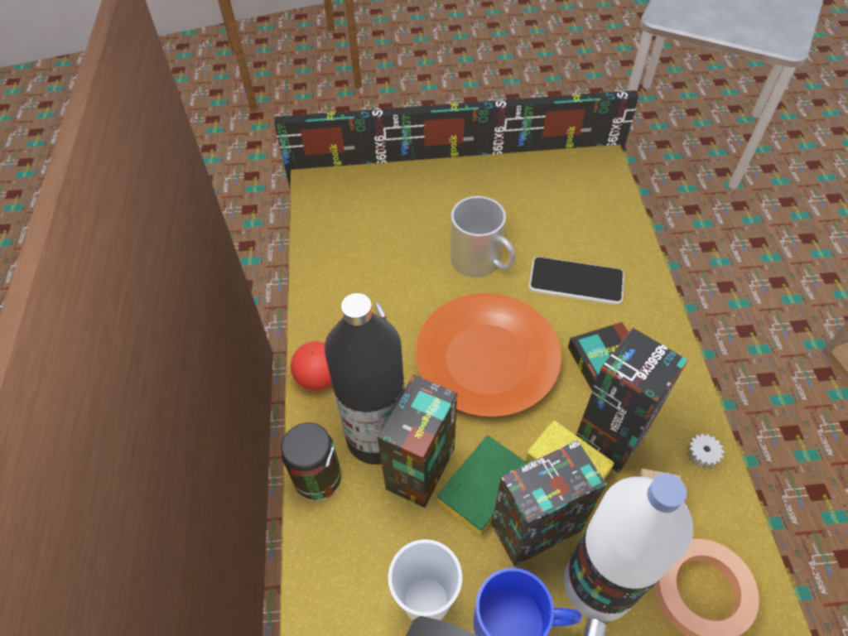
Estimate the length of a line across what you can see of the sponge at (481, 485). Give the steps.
Physical size ≈ 11.5 cm
Edges: (457, 517), (509, 450)
Size in pixels = √((509 − 457)² + (517 − 450)²) = 85 px
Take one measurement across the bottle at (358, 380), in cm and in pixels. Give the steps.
Physical size ≈ 8.2 cm
Edges: (333, 387), (402, 370)
Size in pixels = √((402 − 333)² + (387 − 370)²) = 71 px
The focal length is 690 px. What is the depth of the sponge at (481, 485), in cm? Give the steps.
Distance = focal length × physical size ÷ size in pixels = 690 × 11.5 ÷ 85 = 93.4 cm
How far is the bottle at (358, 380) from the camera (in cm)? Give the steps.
Distance = focal length × physical size ÷ size in pixels = 690 × 8.2 ÷ 71 = 79.7 cm
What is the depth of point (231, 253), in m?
1.438
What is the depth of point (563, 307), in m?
1.095
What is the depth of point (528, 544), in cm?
80.7
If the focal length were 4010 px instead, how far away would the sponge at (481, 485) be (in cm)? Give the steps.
Distance = focal length × physical size ÷ size in pixels = 4010 × 11.5 ÷ 85 = 542.5 cm
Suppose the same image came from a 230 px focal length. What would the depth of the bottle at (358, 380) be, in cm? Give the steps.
Distance = focal length × physical size ÷ size in pixels = 230 × 8.2 ÷ 71 = 26.6 cm
